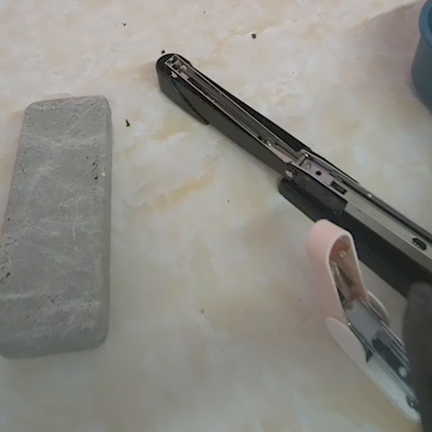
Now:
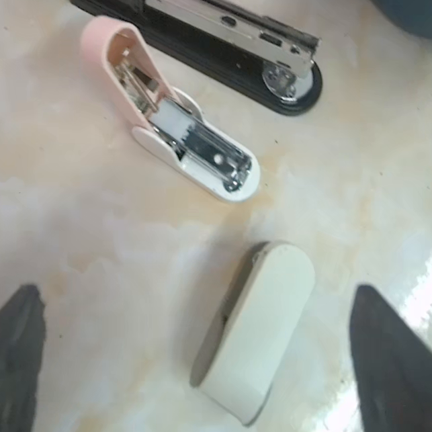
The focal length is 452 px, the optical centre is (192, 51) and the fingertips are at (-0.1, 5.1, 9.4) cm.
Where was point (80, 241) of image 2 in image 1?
[271, 408]
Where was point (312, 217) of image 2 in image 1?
out of view
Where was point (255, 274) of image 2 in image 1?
out of view
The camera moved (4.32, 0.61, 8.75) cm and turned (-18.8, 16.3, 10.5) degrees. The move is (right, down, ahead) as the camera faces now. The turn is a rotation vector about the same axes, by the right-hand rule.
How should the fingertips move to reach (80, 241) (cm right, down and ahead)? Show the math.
In image 1: (271, 408)
Lens distortion: small
With the camera's turn undone = (271, 408) rotated by (18.8, -16.3, -10.5) degrees = (179, 201)
Parallax in x = 179 − 80 = 99 px
Pixels from centre = 179 − 192 = -13 px
Depth = (focal length × move right − pixels from centre × move ahead) ÷ parallax = (452 × 4.32 − (-13) × 8.75) ÷ 99 = (1952.64 − (-113.75)) ÷ 99 = 2066.39 ÷ 99 = 20.9 cm
Right of the camera ≈ -5.2 cm
Down from the camera ≈ 8.2 cm
From the fingertips = (right, down, depth) − fingertips = (-5.2, 8.2, 20.9) − (-0.1, 5.1, 9.4) = (-5.1, 3.1, 11.5) cm
Between the fingers? no
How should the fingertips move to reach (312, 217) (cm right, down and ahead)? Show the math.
In image 1: out of view, so can't triangulate
Estimated depth ≈ 22.9 cm
Right of the camera ≈ 6.1 cm
Down from the camera ≈ 7.9 cm
From the fingertips = (right, down, depth) − fingertips = (6.1, 7.9, 22.9) − (-0.1, 5.1, 9.4) = (6.2, 2.8, 13.5) cm
Between the fingers? no
